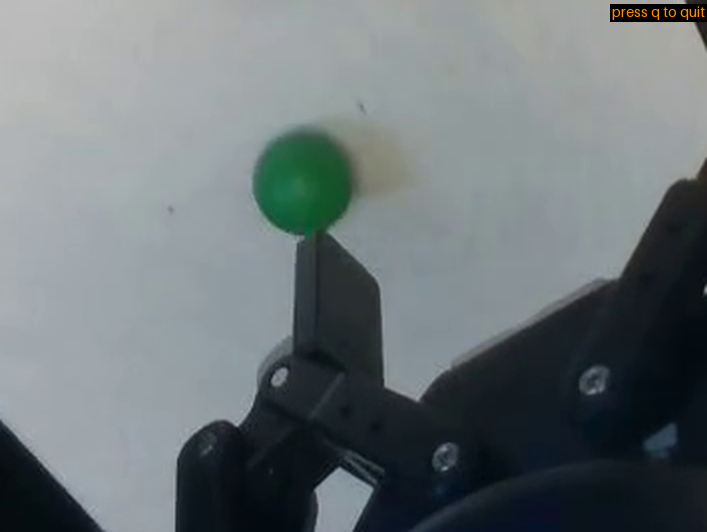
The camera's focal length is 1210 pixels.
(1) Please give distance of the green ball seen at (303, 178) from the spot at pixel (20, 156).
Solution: 14.9 cm
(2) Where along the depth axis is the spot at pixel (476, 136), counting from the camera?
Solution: 51.2 cm
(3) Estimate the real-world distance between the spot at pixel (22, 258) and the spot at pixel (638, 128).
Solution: 30.7 cm
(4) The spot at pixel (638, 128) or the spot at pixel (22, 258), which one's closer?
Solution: the spot at pixel (638, 128)
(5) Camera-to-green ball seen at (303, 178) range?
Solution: 49.9 cm
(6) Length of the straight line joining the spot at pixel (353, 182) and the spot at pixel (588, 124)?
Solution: 10.7 cm
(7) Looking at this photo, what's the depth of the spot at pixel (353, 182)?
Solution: 53.9 cm
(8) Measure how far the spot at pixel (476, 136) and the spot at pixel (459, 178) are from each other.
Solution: 2.4 cm
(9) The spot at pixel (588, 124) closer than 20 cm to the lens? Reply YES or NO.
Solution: NO
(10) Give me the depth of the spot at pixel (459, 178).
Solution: 52.8 cm
